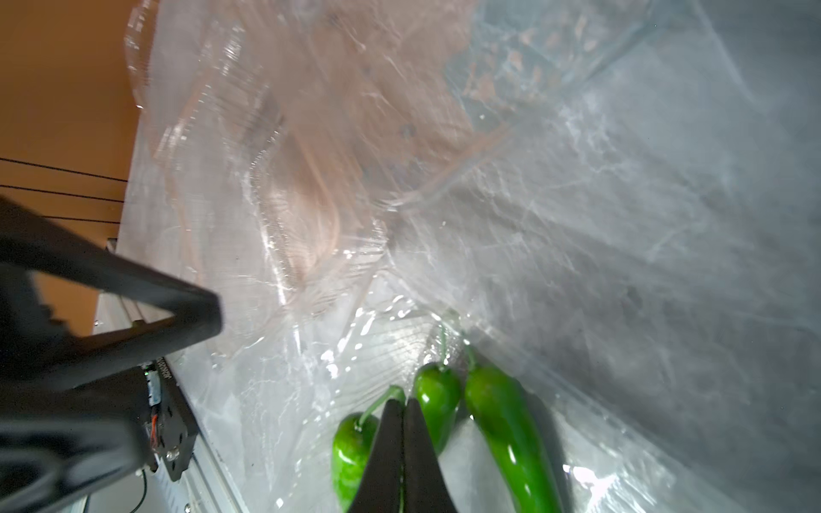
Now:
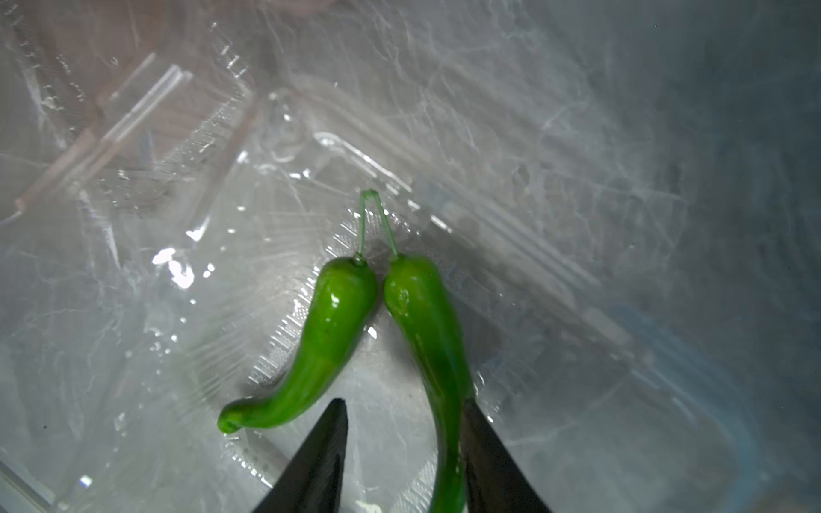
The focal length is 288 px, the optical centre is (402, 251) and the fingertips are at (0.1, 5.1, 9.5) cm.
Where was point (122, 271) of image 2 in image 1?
[302, 357]
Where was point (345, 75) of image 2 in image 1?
[451, 216]
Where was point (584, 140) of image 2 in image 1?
[709, 263]
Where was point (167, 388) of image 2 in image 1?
[324, 452]
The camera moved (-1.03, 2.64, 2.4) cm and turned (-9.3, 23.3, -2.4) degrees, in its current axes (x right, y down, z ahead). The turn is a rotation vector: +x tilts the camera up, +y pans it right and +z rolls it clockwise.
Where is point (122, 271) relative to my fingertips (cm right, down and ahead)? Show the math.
In image 1: (302, 357)
Lens distortion: small, but non-square pixels can throw off triangulation
Estimated depth ≈ 14.9 cm
Right of the camera = (x - centre x) · depth / focal length = (122 - 402) · 14.9 / 288 = -14.5 cm
Down from the camera = (y - centre y) · depth / focal length = (271 - 251) · 14.9 / 288 = 1.0 cm
From the fingertips = (right, down, depth) - fingertips = (-14.5, 1.0, 14.9) - (0.1, 5.1, 9.5) = (-14.6, -4.1, 5.4) cm
If I closed now, would that point be between the fingertips? no
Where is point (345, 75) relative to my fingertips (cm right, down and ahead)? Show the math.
In image 1: (451, 216)
Lens distortion: small, but non-square pixels can throw off triangulation
Estimated depth ≈ 11.9 cm
Right of the camera ≈ -2.3 cm
Down from the camera ≈ -6.8 cm
From the fingertips = (right, down, depth) - fingertips = (-2.3, -6.8, 11.9) - (0.1, 5.1, 9.5) = (-2.4, -11.9, 2.4) cm
If I closed now, would that point be between the fingertips? no
